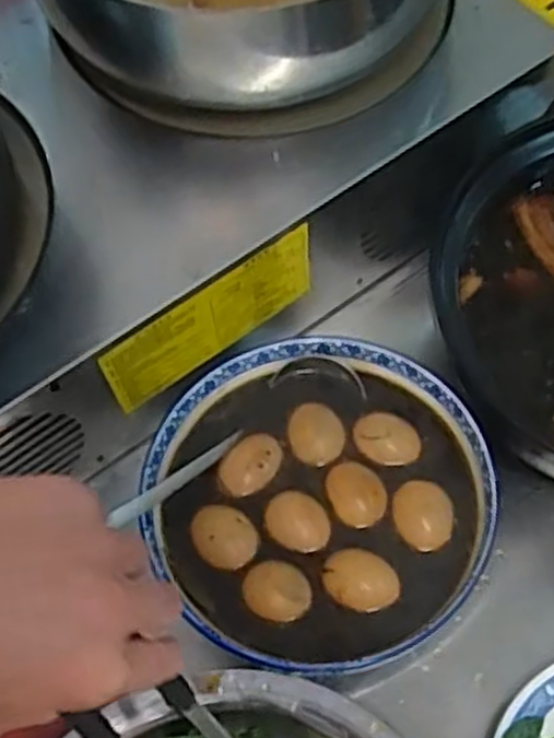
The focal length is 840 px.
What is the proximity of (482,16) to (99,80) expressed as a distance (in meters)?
0.264

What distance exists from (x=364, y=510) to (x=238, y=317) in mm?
155

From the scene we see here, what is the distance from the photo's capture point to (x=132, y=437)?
2.020 feet

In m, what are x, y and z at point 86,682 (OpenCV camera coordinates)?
(-0.064, 0.107, 0.280)

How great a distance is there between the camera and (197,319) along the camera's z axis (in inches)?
21.71

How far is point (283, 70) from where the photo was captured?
56.3 centimetres

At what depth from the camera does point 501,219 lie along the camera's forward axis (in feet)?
2.035

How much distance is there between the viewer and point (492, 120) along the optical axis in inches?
23.44

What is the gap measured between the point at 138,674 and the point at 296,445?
260 millimetres

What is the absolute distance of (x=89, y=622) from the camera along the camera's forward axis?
28.4 centimetres

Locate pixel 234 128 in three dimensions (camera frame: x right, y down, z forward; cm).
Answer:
(-2.6, -15.7, 60.1)

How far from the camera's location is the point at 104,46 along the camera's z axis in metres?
0.569

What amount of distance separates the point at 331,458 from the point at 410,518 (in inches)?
2.65

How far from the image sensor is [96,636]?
11.16 inches

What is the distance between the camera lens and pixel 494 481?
1.698 ft

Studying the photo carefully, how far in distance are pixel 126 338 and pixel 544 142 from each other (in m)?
0.324

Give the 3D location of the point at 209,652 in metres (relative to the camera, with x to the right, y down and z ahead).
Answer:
(-0.039, 0.166, 0.477)

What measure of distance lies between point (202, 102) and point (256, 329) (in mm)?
153
